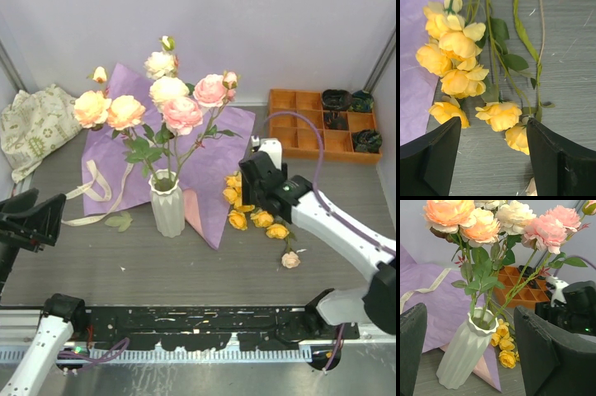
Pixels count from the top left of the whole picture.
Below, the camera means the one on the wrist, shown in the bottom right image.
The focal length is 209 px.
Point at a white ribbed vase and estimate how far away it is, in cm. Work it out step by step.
Location: (466, 350)
Opposite edges: (450, 341), (480, 358)
Apparent span = sqrt((480 - 450)^2 + (358 - 341)^2) = 34 px
Actual span ≈ 7.5 cm
Depth = focal length * actual span / apparent span = 209 * 7.5 / 34 = 46.1 cm
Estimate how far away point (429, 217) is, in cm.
28.1
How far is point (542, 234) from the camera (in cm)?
34.7
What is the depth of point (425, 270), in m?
0.876
